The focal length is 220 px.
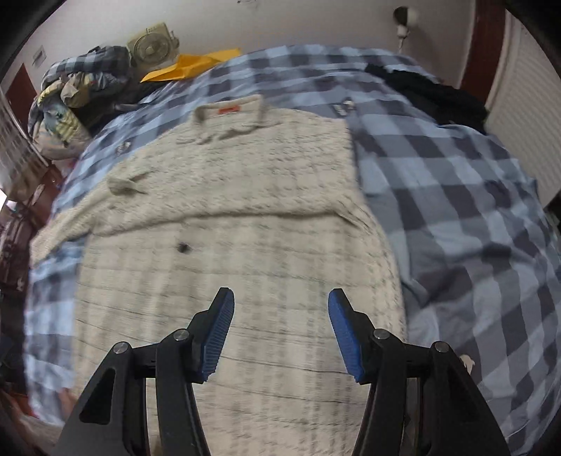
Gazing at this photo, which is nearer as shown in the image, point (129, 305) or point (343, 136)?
point (129, 305)

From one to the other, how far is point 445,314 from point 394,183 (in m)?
0.213

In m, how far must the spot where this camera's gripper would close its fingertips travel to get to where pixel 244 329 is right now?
0.130

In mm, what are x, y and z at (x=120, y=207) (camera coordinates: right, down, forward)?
(-323, -64, 346)

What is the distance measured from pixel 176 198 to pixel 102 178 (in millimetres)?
336

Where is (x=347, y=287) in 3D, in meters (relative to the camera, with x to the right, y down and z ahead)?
(0.079, 0.057, 0.241)

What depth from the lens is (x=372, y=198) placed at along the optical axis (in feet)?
0.957

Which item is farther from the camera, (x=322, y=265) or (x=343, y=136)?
(x=343, y=136)

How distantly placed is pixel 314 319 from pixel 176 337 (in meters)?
0.182

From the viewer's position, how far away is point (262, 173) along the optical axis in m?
0.340

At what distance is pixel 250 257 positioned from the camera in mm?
274

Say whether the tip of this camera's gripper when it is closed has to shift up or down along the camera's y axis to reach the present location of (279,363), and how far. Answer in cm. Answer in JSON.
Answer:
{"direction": "down", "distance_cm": 10.0}

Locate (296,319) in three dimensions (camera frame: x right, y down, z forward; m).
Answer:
(0.019, 0.090, 0.231)

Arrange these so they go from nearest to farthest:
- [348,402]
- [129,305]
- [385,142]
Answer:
[348,402] → [129,305] → [385,142]

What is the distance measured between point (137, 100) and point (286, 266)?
0.964 m

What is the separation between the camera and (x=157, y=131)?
483 mm

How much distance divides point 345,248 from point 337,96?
1.449ft

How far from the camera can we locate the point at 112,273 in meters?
0.280

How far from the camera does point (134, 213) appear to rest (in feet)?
1.100

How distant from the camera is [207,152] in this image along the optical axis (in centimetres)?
38.9

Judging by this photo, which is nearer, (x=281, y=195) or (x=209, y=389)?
(x=209, y=389)

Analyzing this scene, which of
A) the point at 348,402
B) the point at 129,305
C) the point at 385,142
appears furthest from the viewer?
the point at 385,142

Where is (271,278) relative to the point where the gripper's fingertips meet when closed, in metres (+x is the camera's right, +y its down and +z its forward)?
(-0.012, 0.011, 0.128)

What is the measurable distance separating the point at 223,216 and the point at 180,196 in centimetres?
10.4

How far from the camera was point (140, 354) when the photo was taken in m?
0.065

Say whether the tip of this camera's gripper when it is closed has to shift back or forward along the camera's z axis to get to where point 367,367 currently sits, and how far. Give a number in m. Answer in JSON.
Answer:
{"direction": "back", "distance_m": 0.065}

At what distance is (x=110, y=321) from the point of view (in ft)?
0.793
